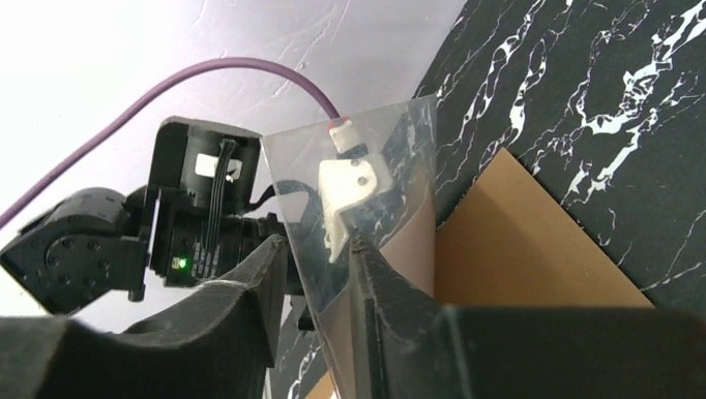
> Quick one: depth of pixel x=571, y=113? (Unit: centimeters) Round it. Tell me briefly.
Seen from the camera, pixel x=571, y=113 lies at a depth of 31 centimeters.
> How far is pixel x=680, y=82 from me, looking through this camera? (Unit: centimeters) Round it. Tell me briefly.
Measured from the camera, pixel x=680, y=82 is 25 centimeters away.
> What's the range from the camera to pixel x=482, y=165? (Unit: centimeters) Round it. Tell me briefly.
Pixel x=482, y=165 has a depth from the camera of 38 centimeters.
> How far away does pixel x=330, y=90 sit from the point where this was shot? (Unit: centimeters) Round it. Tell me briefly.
Along the camera's viewing axis, pixel x=330, y=90 is 51 centimeters out.
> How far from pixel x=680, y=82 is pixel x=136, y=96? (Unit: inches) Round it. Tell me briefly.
Pixel x=136, y=96 and pixel x=680, y=82 are 18 inches apart.
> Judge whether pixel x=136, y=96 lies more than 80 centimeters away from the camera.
no
